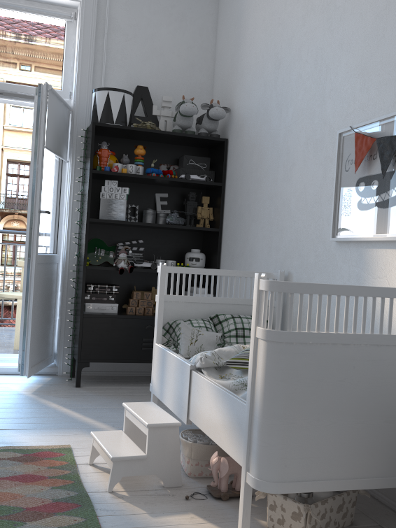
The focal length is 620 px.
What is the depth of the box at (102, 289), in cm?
412.9
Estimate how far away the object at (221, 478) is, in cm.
228.2
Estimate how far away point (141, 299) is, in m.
4.212
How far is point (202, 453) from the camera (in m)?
2.480
